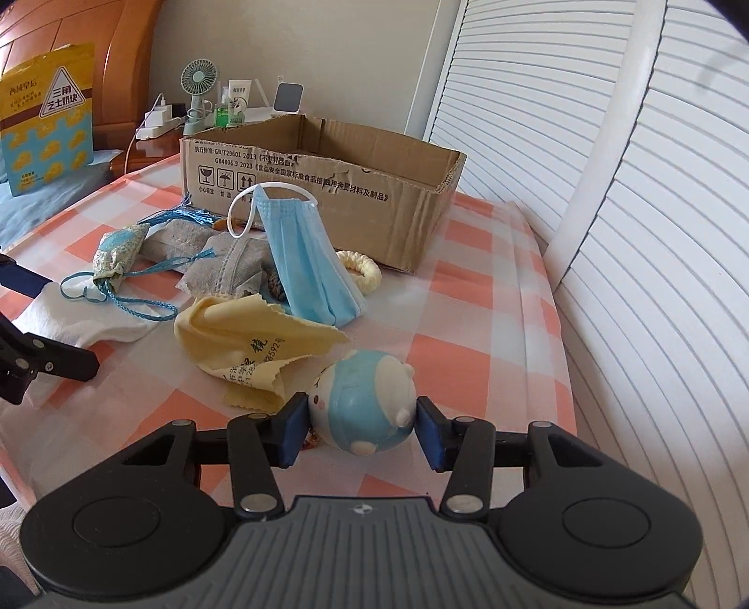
In the camera's frame, moving the cream scrunchie at pixel x=368, y=282 to where the small plush toy at pixel x=363, y=398 is takes 4 mm left, 56 mm down and 148 mm back.
the depth move for the small plush toy to reach the blue face mask, relative to the camera, is farther
In this photo, the way the small plush toy must go, left or right, to reach the yellow cloth at pixel x=243, y=341 is left.
The blue face mask at pixel x=321, y=290 is offset from the yellow cloth at pixel x=243, y=341, in the camera's directions, by 40 mm right, 29 mm up and 26 mm forward.
